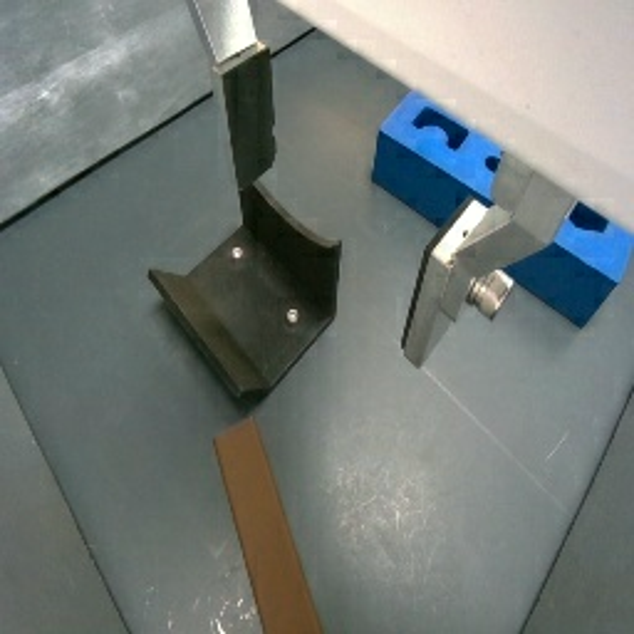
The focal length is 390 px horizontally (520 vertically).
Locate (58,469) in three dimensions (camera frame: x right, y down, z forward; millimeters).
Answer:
(-187, 85, 285)

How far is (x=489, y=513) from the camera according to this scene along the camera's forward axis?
27.3 cm

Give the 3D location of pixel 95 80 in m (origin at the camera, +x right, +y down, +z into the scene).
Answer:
(-0.235, -0.195, 0.420)

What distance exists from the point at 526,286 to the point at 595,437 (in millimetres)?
111

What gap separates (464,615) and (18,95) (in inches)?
20.58

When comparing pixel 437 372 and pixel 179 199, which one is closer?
pixel 437 372

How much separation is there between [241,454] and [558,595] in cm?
20.9

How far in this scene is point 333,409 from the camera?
0.307 meters

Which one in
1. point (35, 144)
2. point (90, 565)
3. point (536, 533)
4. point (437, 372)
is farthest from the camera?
point (35, 144)

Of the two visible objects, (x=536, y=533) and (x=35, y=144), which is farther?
(x=35, y=144)

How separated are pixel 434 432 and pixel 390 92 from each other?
13.54 inches

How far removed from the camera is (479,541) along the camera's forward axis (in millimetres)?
265

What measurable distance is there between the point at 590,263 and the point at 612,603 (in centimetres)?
18.6

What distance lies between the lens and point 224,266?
0.360 m

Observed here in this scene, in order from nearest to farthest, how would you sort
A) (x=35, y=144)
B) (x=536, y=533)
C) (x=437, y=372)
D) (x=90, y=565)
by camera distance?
1. (x=90, y=565)
2. (x=536, y=533)
3. (x=437, y=372)
4. (x=35, y=144)

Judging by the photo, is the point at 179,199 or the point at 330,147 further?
the point at 330,147

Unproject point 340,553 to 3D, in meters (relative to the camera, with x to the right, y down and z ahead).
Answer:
(0.021, 0.121, 0.262)

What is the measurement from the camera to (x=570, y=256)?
31.5 centimetres

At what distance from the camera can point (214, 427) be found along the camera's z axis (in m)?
0.300

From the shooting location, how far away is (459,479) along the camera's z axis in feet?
0.930

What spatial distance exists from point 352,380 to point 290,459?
0.070 metres

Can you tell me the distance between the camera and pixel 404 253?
0.377m

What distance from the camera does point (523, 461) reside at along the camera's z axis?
0.948ft
